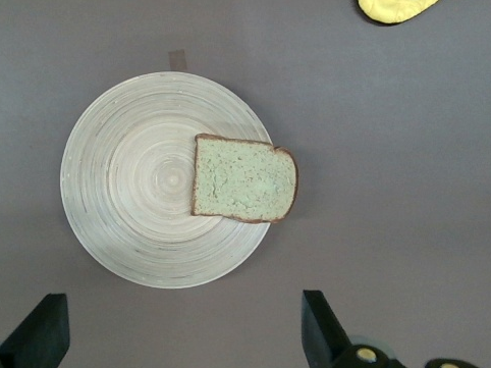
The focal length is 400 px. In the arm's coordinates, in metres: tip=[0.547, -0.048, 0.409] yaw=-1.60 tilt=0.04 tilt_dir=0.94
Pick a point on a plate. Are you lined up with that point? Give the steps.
Plate: pixel (128, 197)
Going straight down, the gripper lands at: (213, 177)
Offset right in the picture ≈ -0.125 m
Offset up in the picture ≈ -0.032 m
Picture right, in the arm's axes = (cos(yaw), sin(yaw)) = (cos(-1.60), sin(-1.60)) = (-0.029, -1.000)
Picture up, in the arm's axes = (-sin(yaw), cos(yaw)) = (1.000, -0.029)
Move = offset right · picture right + offset up · picture up = -0.125 · (-0.029, -1.000) + (-0.032) · (1.000, -0.029) = (-0.028, 0.126) m
Goal = tip + move = (0.547, -0.048) + (-0.028, 0.126) = (0.519, 0.078) m
Distance to move = √((-0.028)² + 0.126²) = 0.129 m
Lined up (within 0.02 m)? 0.129 ≥ 0.02, so no
